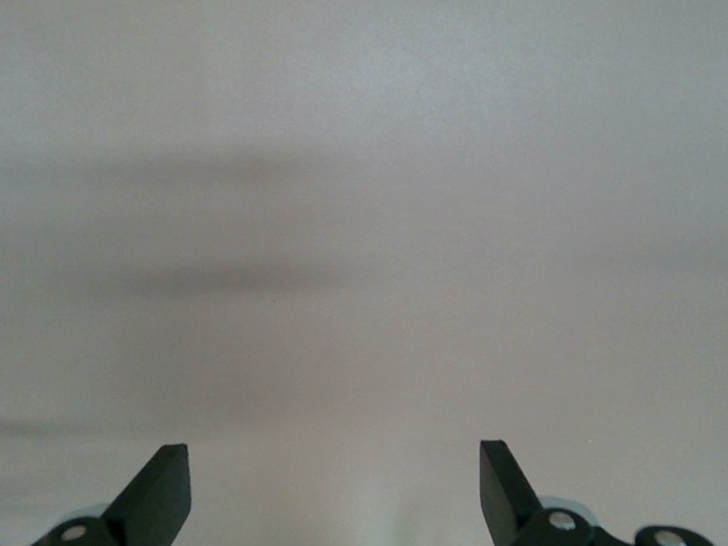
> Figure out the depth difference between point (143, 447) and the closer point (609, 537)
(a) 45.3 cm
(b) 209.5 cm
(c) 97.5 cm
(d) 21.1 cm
(a) 45.3 cm
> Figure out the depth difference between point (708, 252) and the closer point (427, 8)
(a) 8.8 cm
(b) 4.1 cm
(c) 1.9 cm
(a) 8.8 cm
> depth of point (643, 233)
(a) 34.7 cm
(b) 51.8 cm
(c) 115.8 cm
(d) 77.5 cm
(b) 51.8 cm
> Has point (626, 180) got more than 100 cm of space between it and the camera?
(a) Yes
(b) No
(b) No
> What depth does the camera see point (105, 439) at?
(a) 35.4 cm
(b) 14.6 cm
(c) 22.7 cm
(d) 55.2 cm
(d) 55.2 cm
